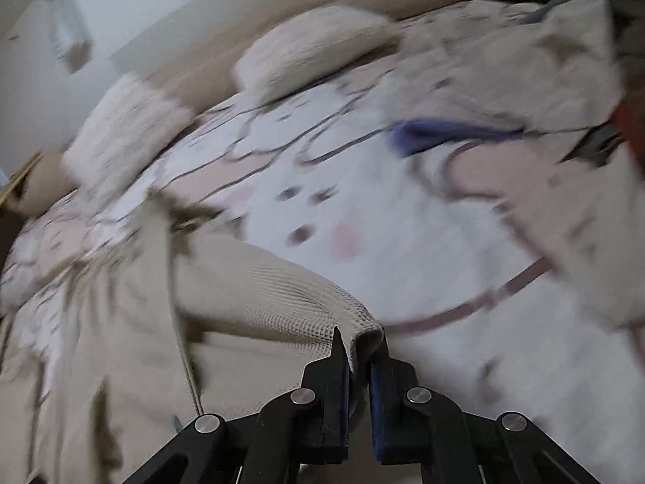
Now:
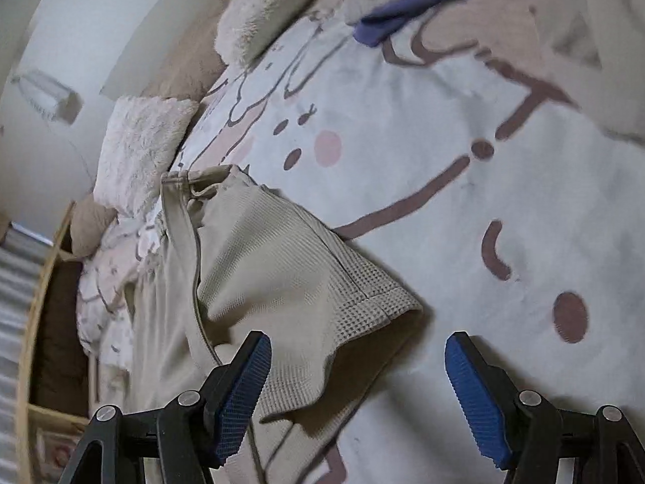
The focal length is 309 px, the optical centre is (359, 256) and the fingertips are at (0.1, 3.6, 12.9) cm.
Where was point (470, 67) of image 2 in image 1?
[489, 218]
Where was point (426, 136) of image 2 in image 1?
[442, 270]
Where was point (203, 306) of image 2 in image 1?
[184, 327]
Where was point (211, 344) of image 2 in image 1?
[187, 364]
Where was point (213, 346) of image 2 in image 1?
[188, 366]
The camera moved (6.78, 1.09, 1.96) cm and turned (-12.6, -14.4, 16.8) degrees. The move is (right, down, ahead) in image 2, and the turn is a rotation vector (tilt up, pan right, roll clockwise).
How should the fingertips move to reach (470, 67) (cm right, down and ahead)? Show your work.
Same point in image 1: (489, 218)
Lens distortion: too large to triangulate
Depth by eye ≈ 17.4 cm
Right of the camera ≈ 7.6 cm
Down from the camera ≈ -13.0 cm
From the fingertips = (right, down, depth) - fingertips = (7.6, -13.0, 17.4) - (0.1, 3.6, 12.9) = (7.5, -16.6, 4.5) cm
Would closing now pinch that exact spot? no
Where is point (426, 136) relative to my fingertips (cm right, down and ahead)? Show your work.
Same point in image 1: (442, 270)
Lens distortion: small
Without the rotation = (442, 270) rotated by (12.6, 14.4, -16.8) degrees = (526, 159)
Disparity in x = 526 - 426 = 100 px
Pixels from centre = 526 - 359 = 167 px
Depth = (focal length × move right - pixels from centre × move ahead) / disparity = (309 × 6.78 - 167 × 1.96) / 100 = (2095.02 - 327.32) / 100 = 1767.7 / 100 = 17.7 cm
Right of the camera ≈ 4.1 cm
Down from the camera ≈ -7.3 cm
From the fingertips = (right, down, depth) - fingertips = (4.1, -7.3, 17.7) - (0.1, 3.6, 12.9) = (4.0, -10.9, 4.8) cm
Would closing now pinch that exact spot? no
